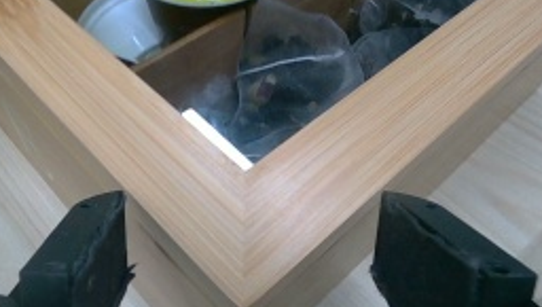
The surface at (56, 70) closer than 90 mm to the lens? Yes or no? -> no
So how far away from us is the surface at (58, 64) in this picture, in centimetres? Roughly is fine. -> That's 12 cm.
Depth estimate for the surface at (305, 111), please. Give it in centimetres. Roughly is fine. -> 17 cm or so.
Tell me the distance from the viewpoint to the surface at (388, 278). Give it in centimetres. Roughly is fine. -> Close to 9 cm.
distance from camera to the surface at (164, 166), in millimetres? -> The camera is 104 mm from the surface at (164, 166).
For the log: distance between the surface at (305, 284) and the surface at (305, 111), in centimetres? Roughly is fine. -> Close to 7 cm.
